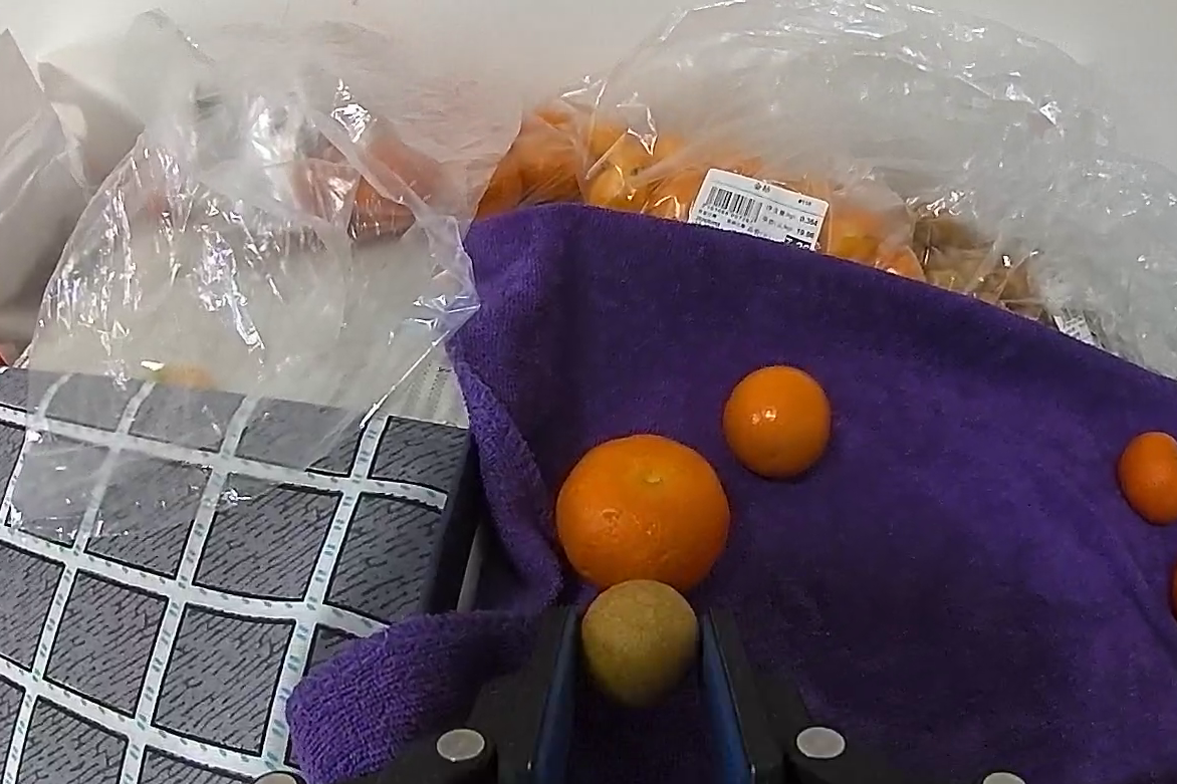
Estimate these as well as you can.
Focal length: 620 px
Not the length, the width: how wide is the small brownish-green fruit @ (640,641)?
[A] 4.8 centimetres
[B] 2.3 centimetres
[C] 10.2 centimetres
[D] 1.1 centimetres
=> B
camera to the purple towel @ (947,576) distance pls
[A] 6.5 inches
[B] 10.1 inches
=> A
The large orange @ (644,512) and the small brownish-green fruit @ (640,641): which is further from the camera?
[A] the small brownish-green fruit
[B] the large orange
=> B
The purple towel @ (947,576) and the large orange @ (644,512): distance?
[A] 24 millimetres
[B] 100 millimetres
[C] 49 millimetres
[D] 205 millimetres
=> B
